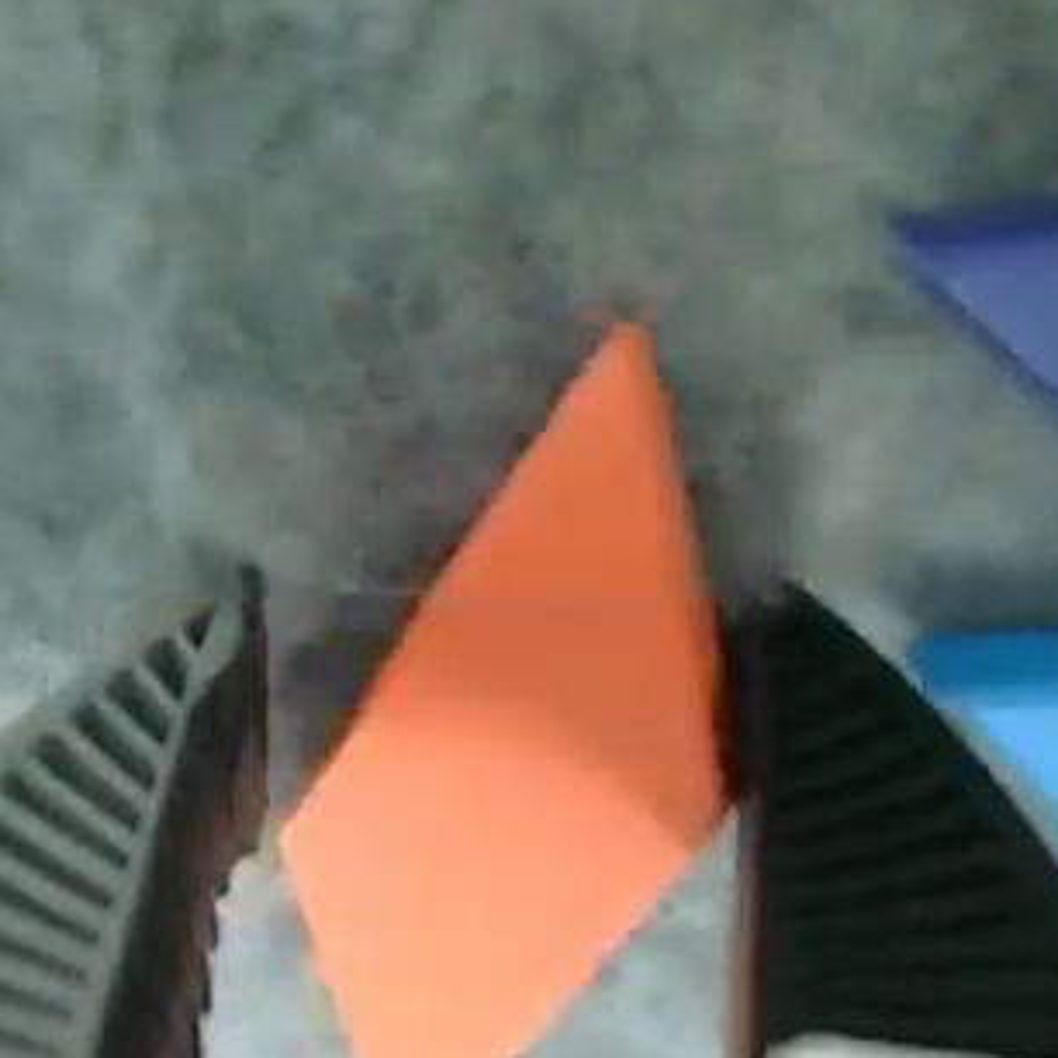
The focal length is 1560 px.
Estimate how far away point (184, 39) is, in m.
0.10
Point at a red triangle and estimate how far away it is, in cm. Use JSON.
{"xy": [516, 796], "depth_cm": 11.4}
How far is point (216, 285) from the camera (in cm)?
10.5
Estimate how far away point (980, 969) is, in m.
0.09
